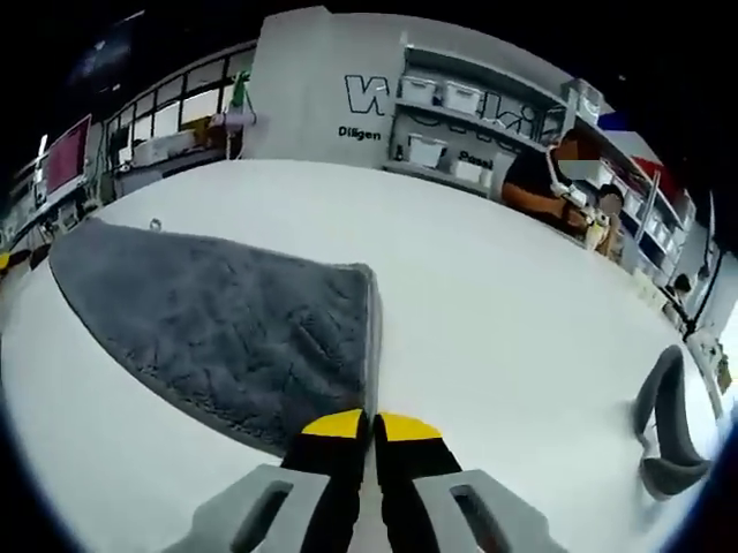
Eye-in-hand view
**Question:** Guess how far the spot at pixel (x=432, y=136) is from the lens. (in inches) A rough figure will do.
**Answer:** 80 in

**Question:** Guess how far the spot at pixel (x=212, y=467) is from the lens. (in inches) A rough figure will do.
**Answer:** 3 in

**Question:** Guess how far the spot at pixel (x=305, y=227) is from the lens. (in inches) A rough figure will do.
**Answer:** 12 in

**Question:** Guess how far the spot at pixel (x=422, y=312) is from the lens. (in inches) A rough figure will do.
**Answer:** 8 in

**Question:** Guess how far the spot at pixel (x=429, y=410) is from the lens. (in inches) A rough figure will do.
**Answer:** 5 in

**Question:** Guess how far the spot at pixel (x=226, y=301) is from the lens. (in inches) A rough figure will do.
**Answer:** 6 in

